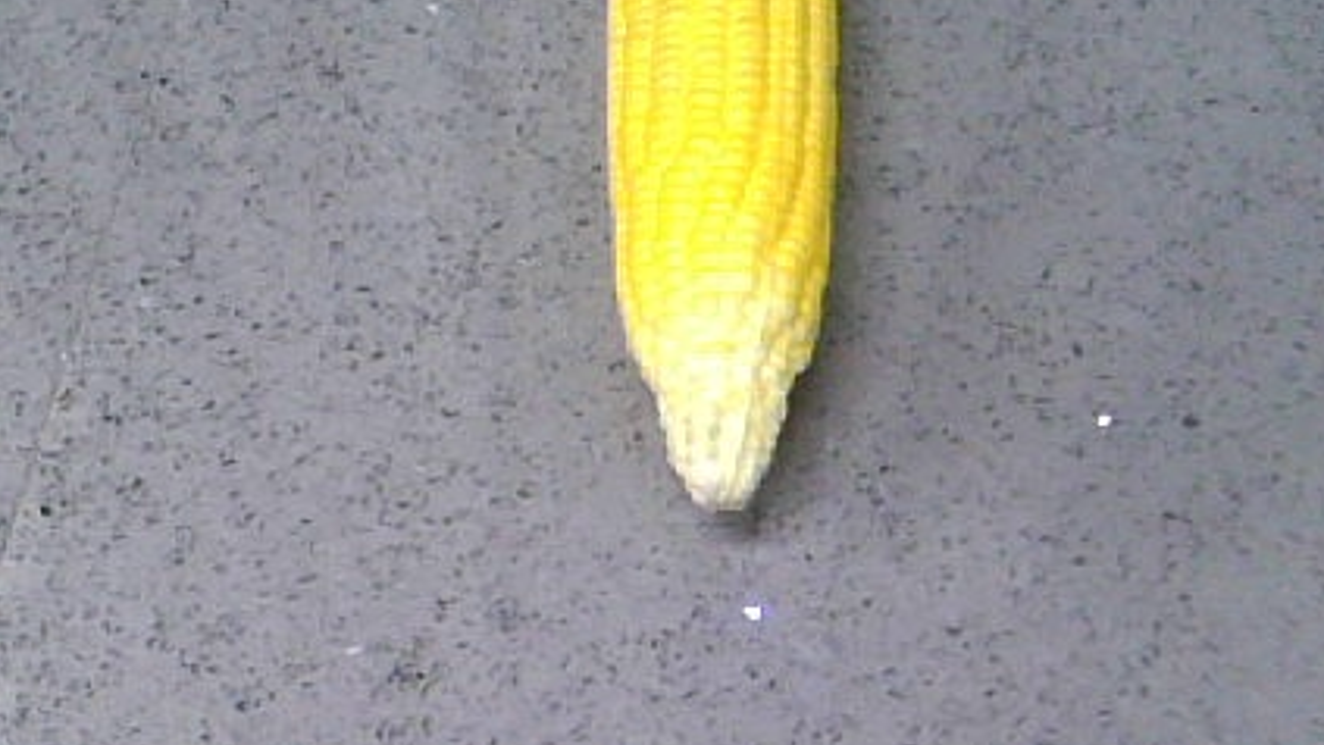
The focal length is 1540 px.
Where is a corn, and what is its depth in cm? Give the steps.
Position in the image: (724, 117)
Opposite edges: (608, 158), (840, 158)
Size in the image = 840 - 608 = 232 px
Physical size ≈ 4.7 cm
Distance = focal length × physical size / size in the image = 1540 × 4.7 / 232 = 31.2 cm
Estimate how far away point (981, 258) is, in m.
0.34
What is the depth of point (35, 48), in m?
0.38
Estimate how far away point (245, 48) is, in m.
0.38
